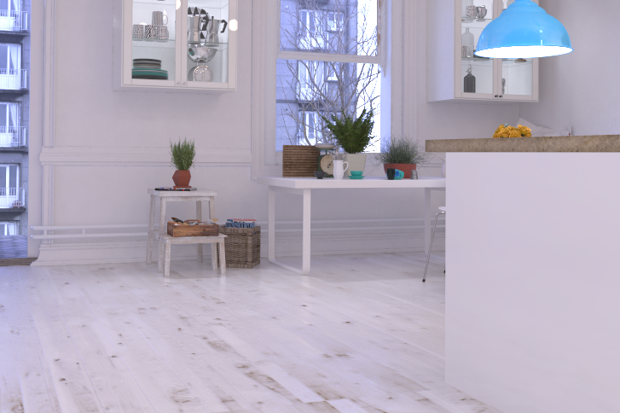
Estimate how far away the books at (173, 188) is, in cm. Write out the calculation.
Opposite edges: (154, 189), (196, 189)
Physical size ≈ 28.9 cm
Apparent size = 196 − 154 = 42 px
Focal length ≈ 760 px
Distance from the camera = focal length × physical size ÷ apparent size = 760 × 28.9 ÷ 42 = 523.0 cm
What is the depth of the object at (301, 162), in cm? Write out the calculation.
Opposite edges: (282, 160), (318, 160)
Physical size ≈ 27.0 cm
Apparent size = 318 − 282 = 36 px
Distance from the camera = focal length × physical size ÷ apparent size = 760 × 27.0 ÷ 36 = 570.0 cm
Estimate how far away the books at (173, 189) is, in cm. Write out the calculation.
Opposite edges: (154, 189), (197, 189)
Physical size ≈ 29.6 cm
Apparent size = 197 − 154 = 43 px
Distance from the camera = focal length × physical size ÷ apparent size = 760 × 29.6 ÷ 43 = 523.2 cm
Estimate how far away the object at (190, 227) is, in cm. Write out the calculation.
Opposite edges: (167, 228), (219, 227)
Physical size ≈ 34.1 cm
Apparent size = √((219 − 167)² + (228 − 227)²) = 52 px
Distance from the camera = focal length × physical size ÷ apparent size = 760 × 34.1 ÷ 52 = 498.4 cm
